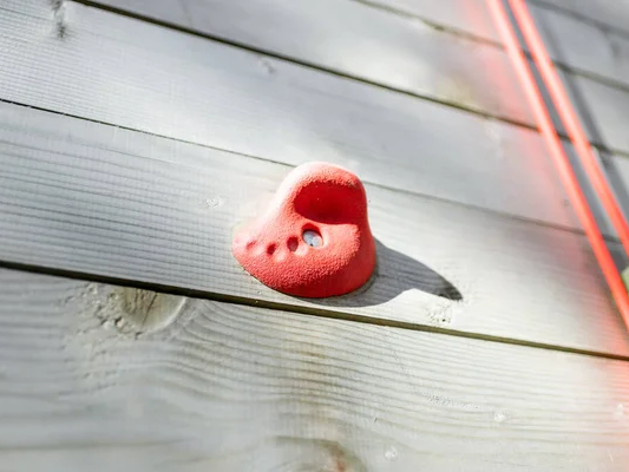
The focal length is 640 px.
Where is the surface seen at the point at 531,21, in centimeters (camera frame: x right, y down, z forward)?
(35, -35, 103)

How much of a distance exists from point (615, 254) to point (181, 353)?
58 cm

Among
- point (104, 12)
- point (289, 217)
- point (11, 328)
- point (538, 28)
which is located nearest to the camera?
point (11, 328)

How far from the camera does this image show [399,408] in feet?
1.82

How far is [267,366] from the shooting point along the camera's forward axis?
1.75 ft

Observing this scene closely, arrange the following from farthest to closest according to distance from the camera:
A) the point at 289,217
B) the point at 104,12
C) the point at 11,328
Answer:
the point at 104,12
the point at 289,217
the point at 11,328

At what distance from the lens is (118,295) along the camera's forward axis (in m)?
0.52

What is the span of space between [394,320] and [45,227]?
322 mm

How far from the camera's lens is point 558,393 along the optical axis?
0.63m

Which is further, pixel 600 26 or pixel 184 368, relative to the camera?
pixel 600 26

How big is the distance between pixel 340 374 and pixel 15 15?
0.48 meters

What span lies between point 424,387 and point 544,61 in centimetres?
59

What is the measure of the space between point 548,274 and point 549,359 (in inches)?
4.7

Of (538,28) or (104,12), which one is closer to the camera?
(104,12)

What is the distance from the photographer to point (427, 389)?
1.90ft

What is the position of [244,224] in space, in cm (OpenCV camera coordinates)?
(-7, -1, 61)

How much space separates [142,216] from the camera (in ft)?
1.89

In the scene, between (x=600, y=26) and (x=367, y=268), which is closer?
(x=367, y=268)

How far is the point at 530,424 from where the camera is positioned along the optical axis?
1.97 ft

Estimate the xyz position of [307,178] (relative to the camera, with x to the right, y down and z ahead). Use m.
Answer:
(-0.01, -0.05, 0.61)

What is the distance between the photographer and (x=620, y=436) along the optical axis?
634mm

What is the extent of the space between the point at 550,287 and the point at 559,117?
0.32 m

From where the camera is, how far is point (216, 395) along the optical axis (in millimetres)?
501
